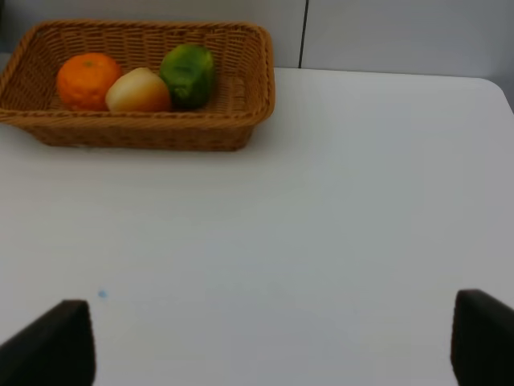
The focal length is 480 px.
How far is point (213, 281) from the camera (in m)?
0.439
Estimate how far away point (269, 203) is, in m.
0.508
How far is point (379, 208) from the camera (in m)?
0.508
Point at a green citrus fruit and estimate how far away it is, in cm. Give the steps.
Position in the image: (189, 74)
Opposite edges: (160, 76), (214, 76)
Size in pixels = 214 - 160 = 54 px
Actual size ~ 6.5 cm
Depth = focal length * actual size / size in pixels = 480 * 6.5 / 54 = 57.8 cm
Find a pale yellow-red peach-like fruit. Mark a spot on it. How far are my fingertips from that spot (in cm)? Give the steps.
Where the fingertips would meet: at (274, 320), depth ~ 12.0 cm
Pale yellow-red peach-like fruit: at (138, 90), depth ~ 52.0 cm
Ahead = object depth - fingertip depth = 52.0 - 12.0 = 40.0 cm
Right of the fingertips ~ -13.0 cm
Down from the fingertips ~ -14.4 cm
Total distance = sqrt(ahead**2 + right**2 + down**2) = sqrt(40.0**2 + (-13.0)**2 + (-14.4)**2) = 44.5 cm
